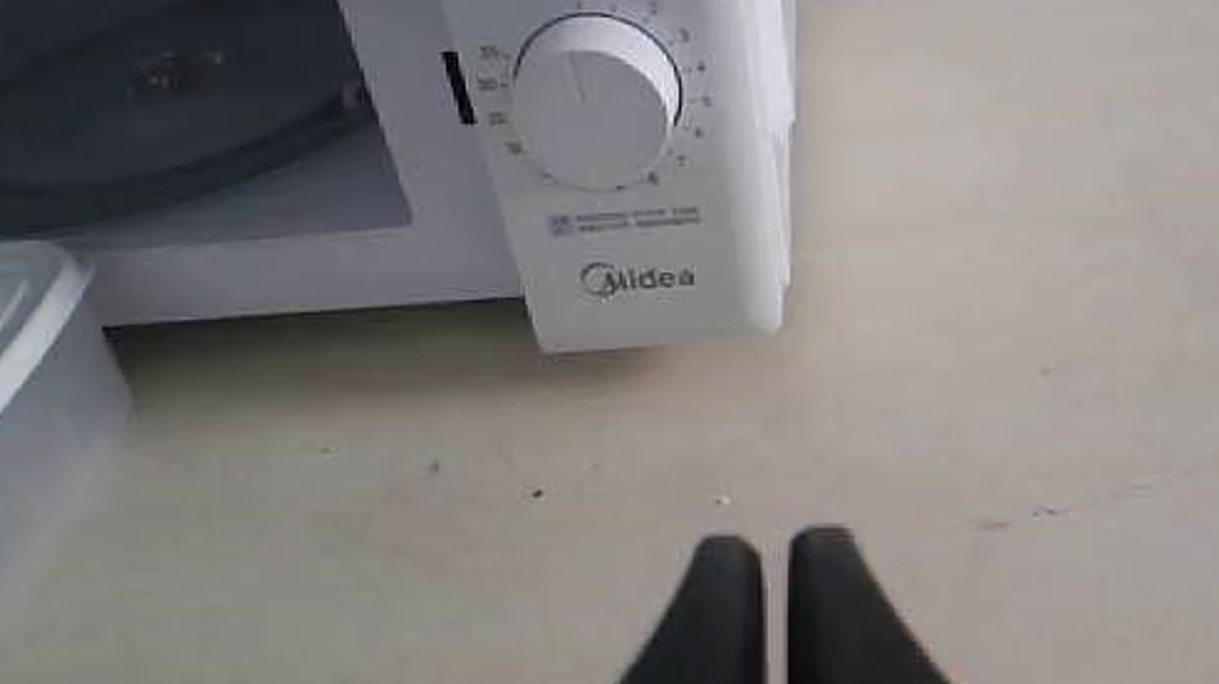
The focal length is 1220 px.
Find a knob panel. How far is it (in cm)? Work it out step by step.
Pixel: (595, 97)
Edge pixels: (514, 80), (674, 125)
Apparent size = √((674 - 514)² + (125 - 80)²) = 166 px
True size ≈ 4.4 cm
Distance from the camera = focal length · true size / apparent size = 1220 · 4.4 / 166 = 32.3 cm
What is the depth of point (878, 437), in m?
0.383
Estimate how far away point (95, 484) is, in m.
0.405
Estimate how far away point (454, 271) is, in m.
0.381
